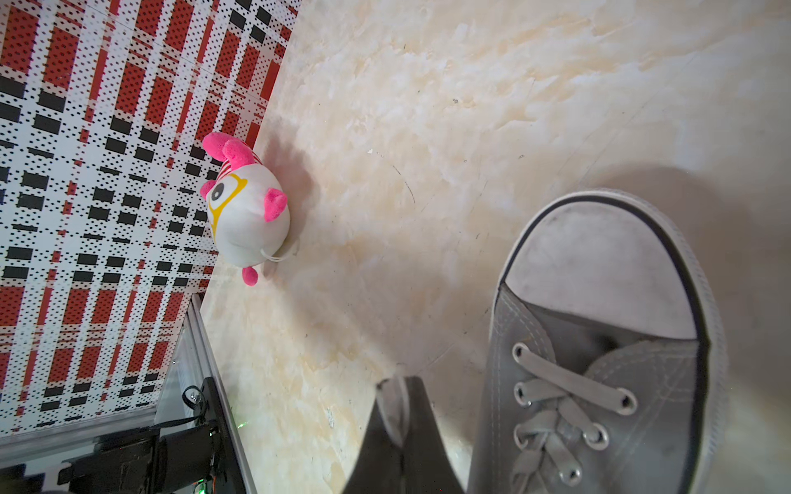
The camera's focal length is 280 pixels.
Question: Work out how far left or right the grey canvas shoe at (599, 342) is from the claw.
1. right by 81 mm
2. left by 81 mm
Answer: 1

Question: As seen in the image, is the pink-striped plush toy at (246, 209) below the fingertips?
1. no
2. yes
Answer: 1

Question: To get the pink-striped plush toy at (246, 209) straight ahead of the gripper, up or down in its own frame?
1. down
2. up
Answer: 1

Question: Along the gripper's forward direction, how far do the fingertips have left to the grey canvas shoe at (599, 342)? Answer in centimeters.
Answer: 2.1 cm

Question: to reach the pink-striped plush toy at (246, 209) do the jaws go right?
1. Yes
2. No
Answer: 2

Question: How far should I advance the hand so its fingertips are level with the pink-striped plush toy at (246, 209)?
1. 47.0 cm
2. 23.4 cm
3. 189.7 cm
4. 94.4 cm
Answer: 2

